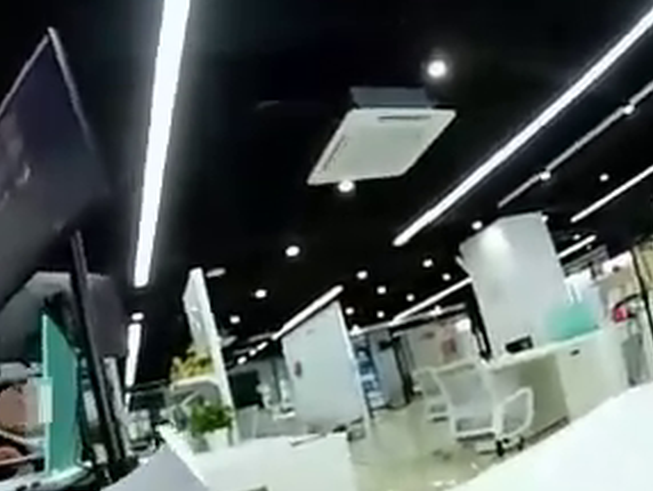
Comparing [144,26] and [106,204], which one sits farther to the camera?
[144,26]

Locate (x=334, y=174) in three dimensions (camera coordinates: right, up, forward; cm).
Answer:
(7.7, 54.2, 371.0)

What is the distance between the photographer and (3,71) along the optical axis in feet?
6.90

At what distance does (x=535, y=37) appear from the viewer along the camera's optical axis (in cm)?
336.3

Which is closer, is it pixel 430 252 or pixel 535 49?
pixel 535 49

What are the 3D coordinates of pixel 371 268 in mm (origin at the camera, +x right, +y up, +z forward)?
(518, -250, 5564)

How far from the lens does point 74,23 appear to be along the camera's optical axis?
81.45 inches

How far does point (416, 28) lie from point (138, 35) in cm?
178.5

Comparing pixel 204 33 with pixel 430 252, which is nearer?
pixel 204 33

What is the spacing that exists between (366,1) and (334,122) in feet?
2.80

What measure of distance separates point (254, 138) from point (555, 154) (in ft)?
12.12

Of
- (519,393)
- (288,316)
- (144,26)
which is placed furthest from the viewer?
(288,316)

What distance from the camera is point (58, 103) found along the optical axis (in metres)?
0.66

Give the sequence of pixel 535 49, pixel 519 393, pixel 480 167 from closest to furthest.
pixel 519 393, pixel 535 49, pixel 480 167

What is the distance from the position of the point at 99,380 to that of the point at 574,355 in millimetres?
3245

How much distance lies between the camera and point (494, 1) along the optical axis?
2.92 meters

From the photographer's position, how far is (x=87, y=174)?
63.3 centimetres

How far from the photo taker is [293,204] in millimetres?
4608

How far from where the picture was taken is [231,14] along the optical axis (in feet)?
8.03

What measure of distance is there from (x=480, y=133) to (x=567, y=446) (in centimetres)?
424.3

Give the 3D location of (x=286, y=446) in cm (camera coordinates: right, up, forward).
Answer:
(-13.5, -81.2, 184.3)

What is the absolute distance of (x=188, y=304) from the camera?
12.075 feet

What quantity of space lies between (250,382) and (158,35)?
4.03 metres
